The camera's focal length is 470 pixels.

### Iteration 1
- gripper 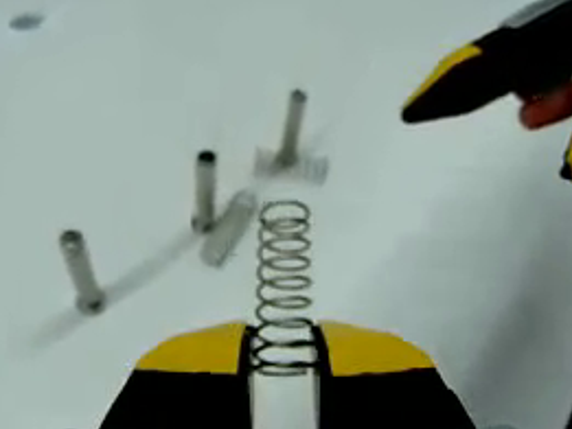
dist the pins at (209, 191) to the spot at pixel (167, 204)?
4.8 centimeters
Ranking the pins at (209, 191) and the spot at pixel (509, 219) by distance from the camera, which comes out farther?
the spot at pixel (509, 219)
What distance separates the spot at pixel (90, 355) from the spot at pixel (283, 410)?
10.0 centimeters
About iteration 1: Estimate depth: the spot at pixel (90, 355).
22.0 centimeters
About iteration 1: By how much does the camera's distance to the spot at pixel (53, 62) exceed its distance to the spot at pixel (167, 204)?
8.4 centimeters

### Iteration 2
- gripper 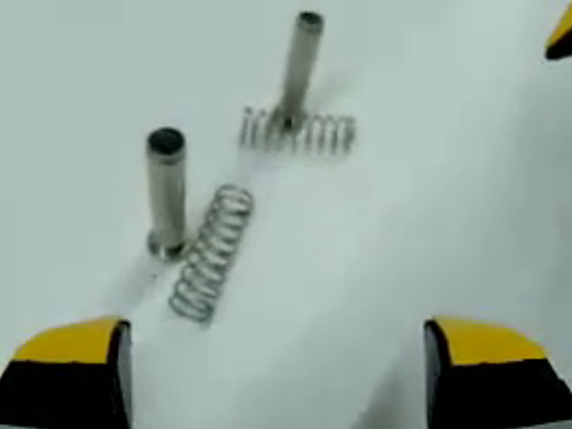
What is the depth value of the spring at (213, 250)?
17.3 centimeters
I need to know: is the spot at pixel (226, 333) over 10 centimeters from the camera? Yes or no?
yes

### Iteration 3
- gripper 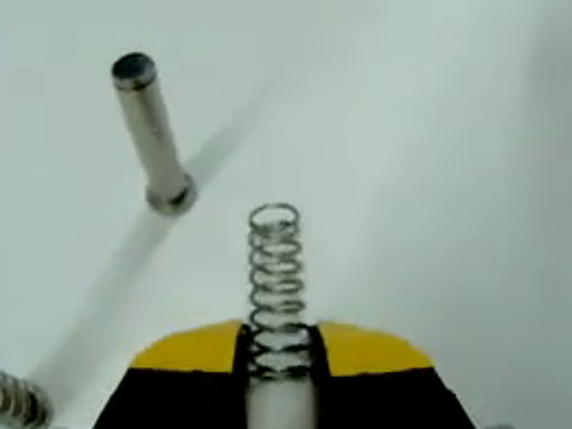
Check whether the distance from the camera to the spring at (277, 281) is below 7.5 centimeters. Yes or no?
no
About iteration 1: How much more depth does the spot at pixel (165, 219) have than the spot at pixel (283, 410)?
6.9 centimeters
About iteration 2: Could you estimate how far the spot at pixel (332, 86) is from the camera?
24.0 centimeters
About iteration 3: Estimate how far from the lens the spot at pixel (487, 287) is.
13.7 centimeters
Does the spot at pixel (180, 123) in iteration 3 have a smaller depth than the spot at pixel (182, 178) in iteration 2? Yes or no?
no
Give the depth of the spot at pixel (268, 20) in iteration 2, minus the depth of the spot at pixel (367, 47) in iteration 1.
-21.6 centimeters
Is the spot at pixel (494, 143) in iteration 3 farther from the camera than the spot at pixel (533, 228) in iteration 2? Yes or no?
no
